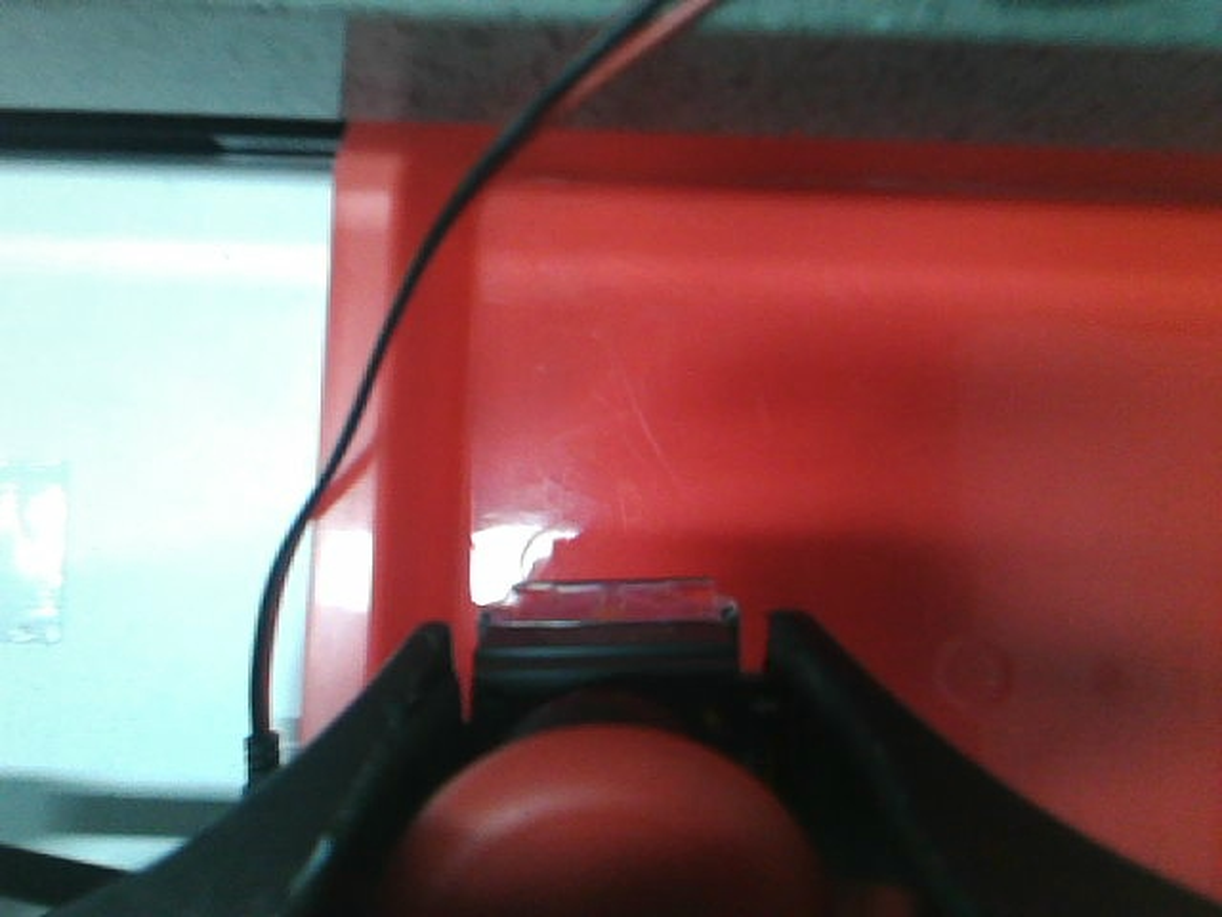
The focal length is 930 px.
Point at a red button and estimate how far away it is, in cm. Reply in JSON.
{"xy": [606, 820], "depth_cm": 7.4}
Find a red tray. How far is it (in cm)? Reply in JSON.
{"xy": [860, 419], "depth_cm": 19.4}
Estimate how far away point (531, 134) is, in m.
0.168
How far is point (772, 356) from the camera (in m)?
0.194
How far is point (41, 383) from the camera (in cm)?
20.4
